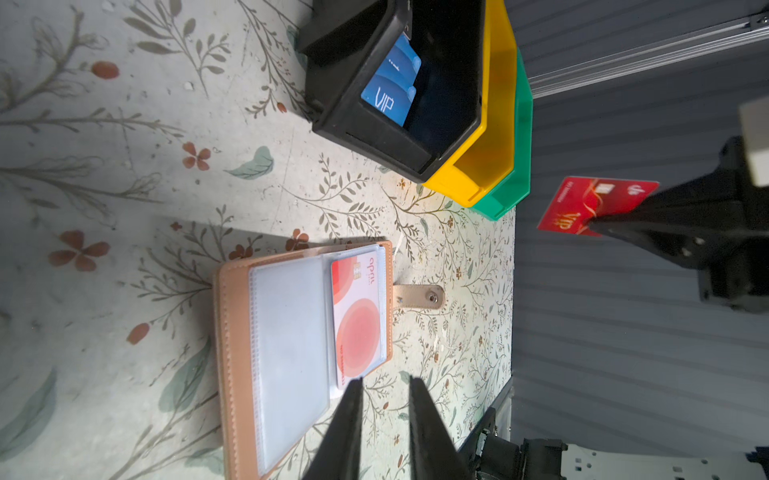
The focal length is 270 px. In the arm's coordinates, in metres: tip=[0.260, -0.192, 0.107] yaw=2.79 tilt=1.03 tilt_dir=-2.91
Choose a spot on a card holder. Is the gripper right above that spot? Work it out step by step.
Card holder: at (236, 332)
Spot straight below the gripper: (277, 351)
Error right in the image ≈ -0.021 m
Error up in the image ≈ 0.015 m
Image right, in the arm's axes = (cos(yaw), sin(yaw)) = (cos(2.79), sin(2.79)) = (-0.939, 0.344)
Image up, in the arm's axes = (-sin(yaw), cos(yaw)) = (-0.344, -0.939)
Move = error right × image right + error up × image up = -0.021 × (-0.939, 0.344) + 0.015 × (-0.344, -0.939) = (0.015, -0.021) m
Goal = tip + move = (0.260, -0.192) + (0.015, -0.021) = (0.275, -0.213) m
Distance to move = √(0.015² + (-0.021)²) = 0.026 m
Lined up (within 0.02 m)? 0.026 ≥ 0.02, so no
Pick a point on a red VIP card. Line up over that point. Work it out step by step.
Red VIP card: at (574, 207)
Spot straight below the gripper: (277, 351)
Error right in the image ≈ 0.193 m
Error up in the image ≈ 0.078 m
Image right, in the arm's axes = (cos(yaw), sin(yaw)) = (cos(2.79), sin(2.79)) = (-0.939, 0.344)
Image up, in the arm's axes = (-sin(yaw), cos(yaw)) = (-0.344, -0.939)
Move = error right × image right + error up × image up = 0.193 × (-0.939, 0.344) + 0.078 × (-0.344, -0.939) = (-0.208, -0.007) m
Goal = tip + move = (0.260, -0.192) + (-0.208, -0.007) = (0.052, -0.199) m
Distance to move = √((-0.208)² + (-0.007)²) = 0.208 m
Lined up before moving (within 0.02 m)? 0.208 ≥ 0.02, so no
